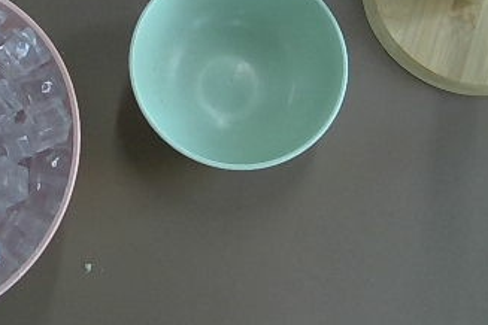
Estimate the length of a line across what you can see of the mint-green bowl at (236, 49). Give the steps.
Physical span ~ 13.3 cm
Opposite edges: (130, 65), (346, 65)
Span in pixels = 346 - 130 = 216 px
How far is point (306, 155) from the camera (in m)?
0.467
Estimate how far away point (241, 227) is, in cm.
45.6
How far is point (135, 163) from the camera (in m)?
0.470
